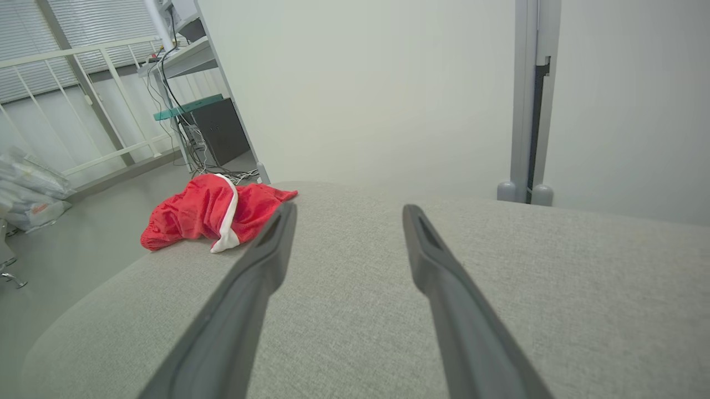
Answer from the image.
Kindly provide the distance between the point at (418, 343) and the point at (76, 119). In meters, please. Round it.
3.13 meters

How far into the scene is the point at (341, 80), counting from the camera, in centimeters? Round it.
75 centimeters

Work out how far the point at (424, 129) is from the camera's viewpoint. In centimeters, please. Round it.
69 centimeters

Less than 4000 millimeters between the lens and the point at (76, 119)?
yes

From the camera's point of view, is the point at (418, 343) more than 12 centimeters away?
yes

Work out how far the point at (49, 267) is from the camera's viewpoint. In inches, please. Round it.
49 inches

